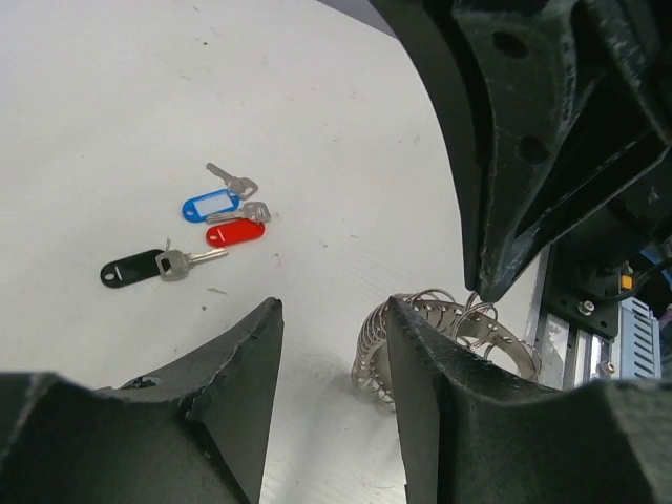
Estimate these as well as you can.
To hold on to the blue-tagged key at (225, 200) with a single half-width crop, which side should I cut away, right or left?
=> right
Swiping the red tag at (236, 231) toward the gripper: right or left, from the camera's view?
=> right
Suppose the black tag at (124, 272) is rotated so it points at the red tag at (236, 231). Does it then point left or right in the camera's view?
=> right
On a round trip from its current spot to the black tag at (124, 272) and back, does the gripper's return leg head left in the camera view?
=> no
Which direction in the camera image, left or right, would you advise sending the gripper so it ends up nearer the blue-tagged key at (225, 200)?
=> left
